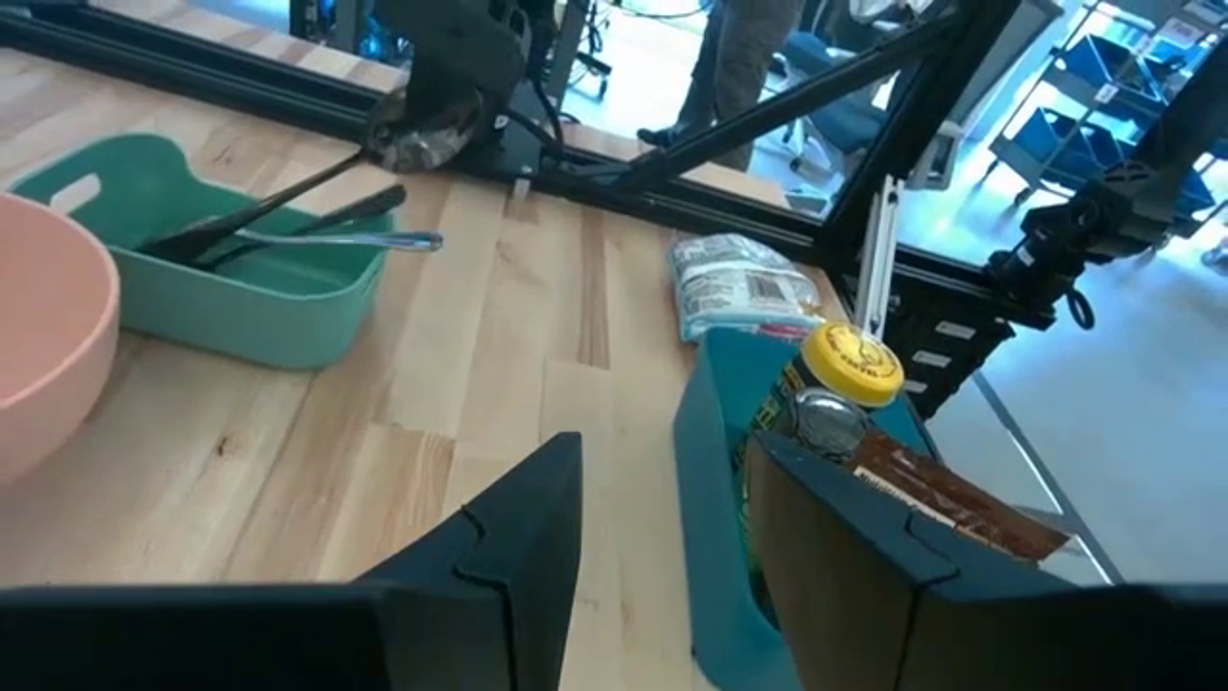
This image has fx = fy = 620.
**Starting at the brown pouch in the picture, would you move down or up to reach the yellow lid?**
up

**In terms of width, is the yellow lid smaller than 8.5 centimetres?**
yes

